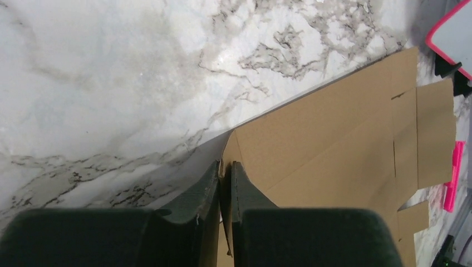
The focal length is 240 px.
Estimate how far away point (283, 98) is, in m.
0.20
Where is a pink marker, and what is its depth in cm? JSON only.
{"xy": [457, 159], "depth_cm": 52.5}
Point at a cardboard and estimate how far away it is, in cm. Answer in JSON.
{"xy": [327, 152], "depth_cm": 24.4}
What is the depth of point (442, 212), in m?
0.55
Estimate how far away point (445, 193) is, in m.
0.55
